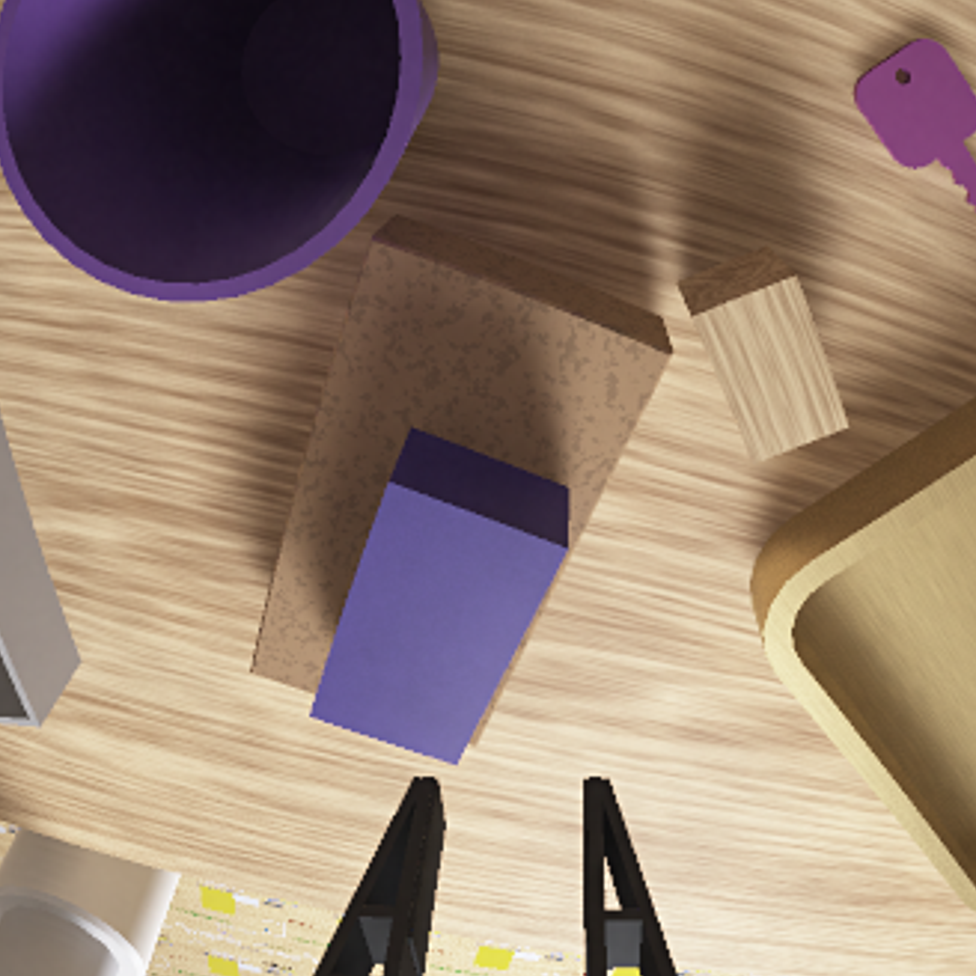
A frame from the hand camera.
[INFO] approach-axis distance from the gripper tips to the key: 106 millimeters
[INFO] closer to TCP (the surface at (920, 364)/the surface at (444, 706)): the surface at (444, 706)
[INFO] sideways alignment to the block located at (441, 596): 19 millimeters to the left
[INFO] fingertip approach distance the cup: 88 millimeters
